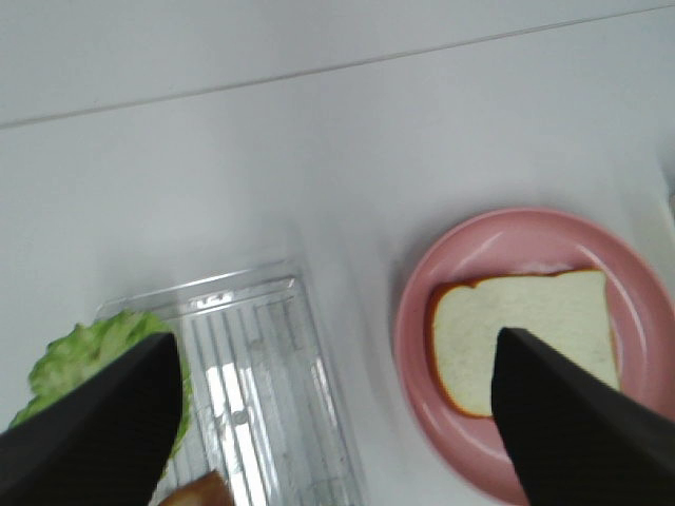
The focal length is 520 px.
Input: By how much should the gripper move forward to bring its tips level with the bread seen at 561,308?
Output: 228 millimetres
Input: Tell me the gap between the fingertips and the plate seen at 521,239.
Output: 309 millimetres
Input: which way to nudge the arm for the bread seen at 561,308, left or right
Output: right
